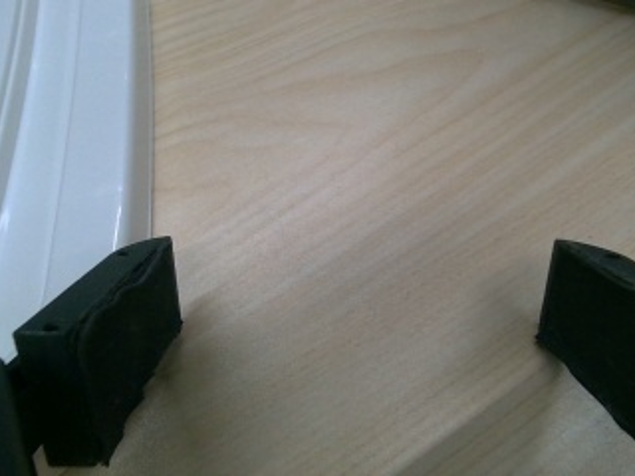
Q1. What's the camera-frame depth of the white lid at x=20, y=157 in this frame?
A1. 12.8 centimetres

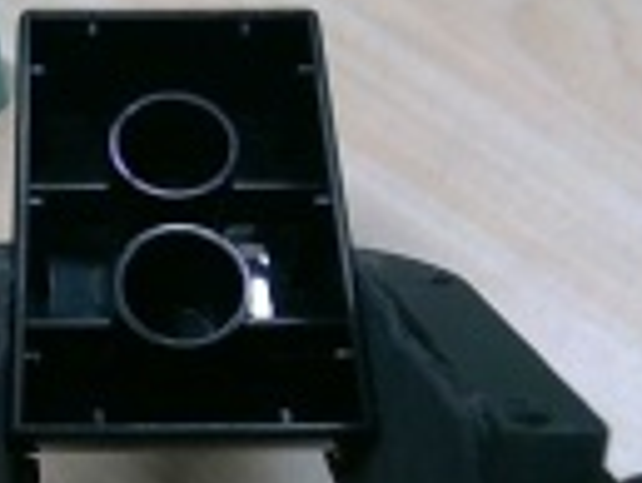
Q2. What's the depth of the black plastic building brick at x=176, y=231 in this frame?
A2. 8.9 centimetres

